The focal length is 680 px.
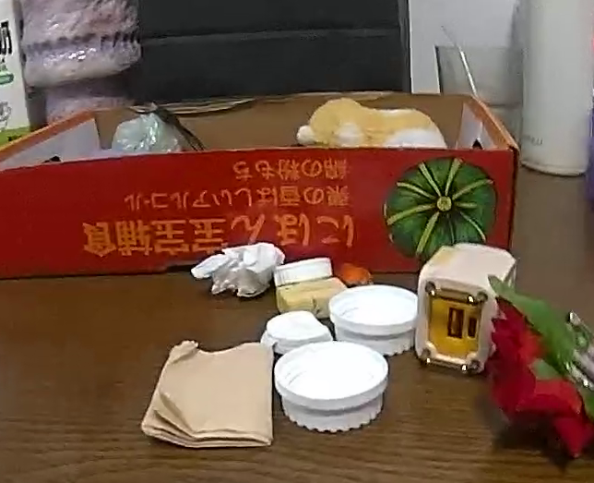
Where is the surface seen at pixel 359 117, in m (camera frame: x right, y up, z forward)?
(0.046, 0.093, 0.510)

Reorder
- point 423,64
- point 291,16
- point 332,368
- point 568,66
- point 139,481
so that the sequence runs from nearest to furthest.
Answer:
point 139,481
point 332,368
point 568,66
point 291,16
point 423,64

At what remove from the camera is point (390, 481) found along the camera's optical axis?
8.09 inches

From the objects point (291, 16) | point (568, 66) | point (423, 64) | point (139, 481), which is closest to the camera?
point (139, 481)

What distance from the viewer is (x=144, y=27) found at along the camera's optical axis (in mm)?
639

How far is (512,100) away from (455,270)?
42.7cm

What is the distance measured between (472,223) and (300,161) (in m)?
0.093

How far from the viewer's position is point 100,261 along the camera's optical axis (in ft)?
1.259

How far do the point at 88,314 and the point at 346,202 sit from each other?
143 millimetres

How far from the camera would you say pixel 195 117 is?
571mm

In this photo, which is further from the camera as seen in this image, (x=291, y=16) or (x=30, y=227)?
(x=291, y=16)

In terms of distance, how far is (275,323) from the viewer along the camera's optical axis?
29.5cm

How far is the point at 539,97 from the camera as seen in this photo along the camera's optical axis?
56.6cm

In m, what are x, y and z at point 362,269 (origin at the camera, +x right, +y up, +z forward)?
(0.032, -0.013, 0.340)

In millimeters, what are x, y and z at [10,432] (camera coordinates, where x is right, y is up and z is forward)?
(-110, -70, 241)

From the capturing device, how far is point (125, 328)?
12.61 inches

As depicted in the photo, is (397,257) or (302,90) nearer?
(397,257)

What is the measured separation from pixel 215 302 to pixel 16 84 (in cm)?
49.3

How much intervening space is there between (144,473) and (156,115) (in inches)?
15.28

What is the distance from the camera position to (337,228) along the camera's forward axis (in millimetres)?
359

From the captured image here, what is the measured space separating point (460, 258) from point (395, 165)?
0.082m

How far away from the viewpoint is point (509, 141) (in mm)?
349

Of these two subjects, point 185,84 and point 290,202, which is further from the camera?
point 185,84
